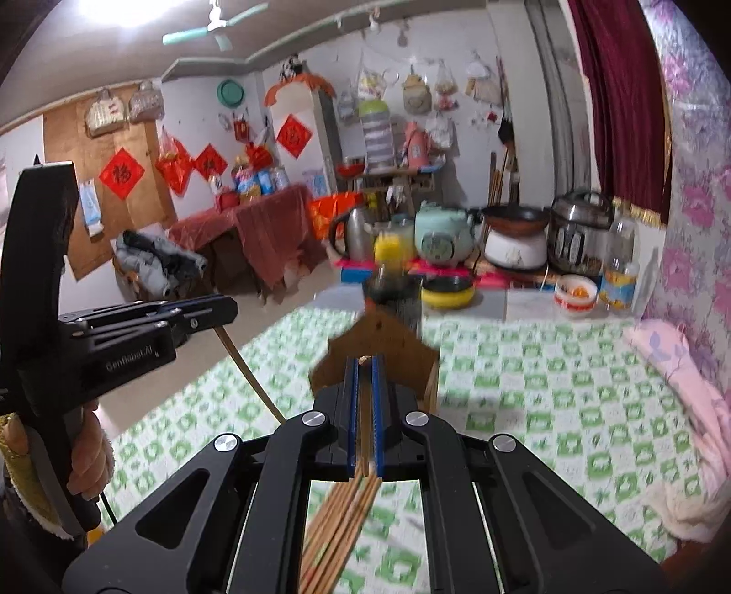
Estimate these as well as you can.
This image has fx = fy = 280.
Prompt: Is point x=213, y=340 nearer the camera than point x=501, y=280, or is it the reverse?
Response: point x=501, y=280

Prompt: Please identify which of point x=497, y=150 and point x=177, y=386 is nearest the camera.
Response: point x=177, y=386

Prompt: Is point x=154, y=121 or point x=199, y=147 the nearer one?
Response: point x=154, y=121

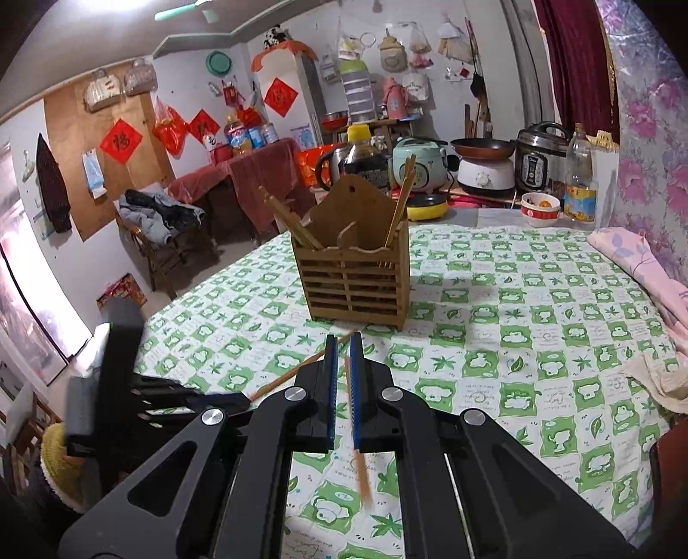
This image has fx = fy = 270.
Prompt: Is point x=344, y=217 nearer the camera than point x=190, y=313, or is it the reverse?
Response: point x=344, y=217

Prompt: Please identify which of point x=187, y=142 and point x=400, y=290 is nearest the camera.
Response: point x=400, y=290

